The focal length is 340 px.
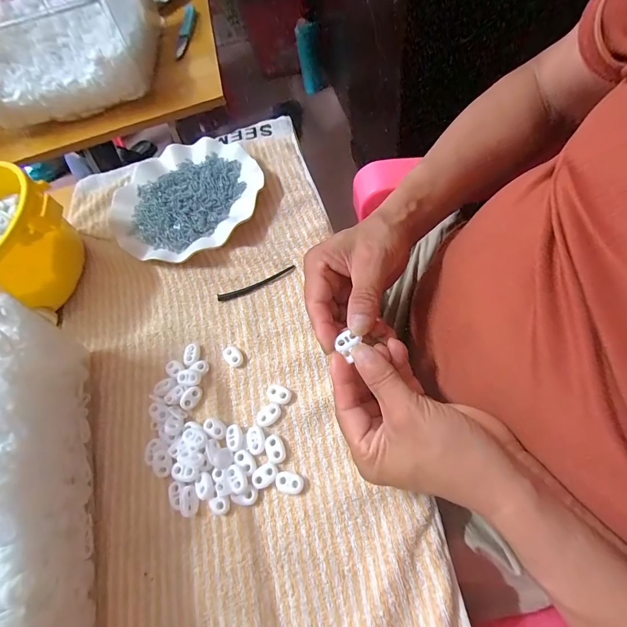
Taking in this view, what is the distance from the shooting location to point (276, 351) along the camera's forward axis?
32.6cm

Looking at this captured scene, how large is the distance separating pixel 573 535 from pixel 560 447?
4.5 cm

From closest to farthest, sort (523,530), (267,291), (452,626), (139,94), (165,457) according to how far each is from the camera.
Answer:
(523,530) → (452,626) → (165,457) → (267,291) → (139,94)

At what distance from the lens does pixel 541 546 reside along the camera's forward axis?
18.9 centimetres

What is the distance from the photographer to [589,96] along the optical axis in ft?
0.91

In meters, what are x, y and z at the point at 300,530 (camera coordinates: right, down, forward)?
(-0.010, 0.165, 0.261)

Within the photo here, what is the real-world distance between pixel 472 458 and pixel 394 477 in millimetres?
49

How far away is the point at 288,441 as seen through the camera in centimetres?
29.1

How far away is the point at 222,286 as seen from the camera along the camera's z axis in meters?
0.37

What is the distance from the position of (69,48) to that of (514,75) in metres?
0.70

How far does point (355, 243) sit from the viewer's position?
0.28 m

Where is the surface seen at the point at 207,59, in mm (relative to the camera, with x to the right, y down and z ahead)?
(-190, -456, 614)

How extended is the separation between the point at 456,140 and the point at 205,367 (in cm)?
33.0

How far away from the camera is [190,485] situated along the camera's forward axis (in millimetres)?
279

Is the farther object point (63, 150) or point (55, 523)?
point (63, 150)

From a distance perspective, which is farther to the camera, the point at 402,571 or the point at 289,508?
the point at 289,508

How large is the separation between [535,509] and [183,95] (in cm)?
71.3

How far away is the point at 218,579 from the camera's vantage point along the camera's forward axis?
257mm

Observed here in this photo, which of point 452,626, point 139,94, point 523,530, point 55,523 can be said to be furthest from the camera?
point 139,94

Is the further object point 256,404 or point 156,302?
point 156,302

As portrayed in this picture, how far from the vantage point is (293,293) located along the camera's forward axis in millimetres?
352

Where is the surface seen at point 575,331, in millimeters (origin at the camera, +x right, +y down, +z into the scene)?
(154, 11, 203)

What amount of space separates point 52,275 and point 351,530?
38.6 centimetres
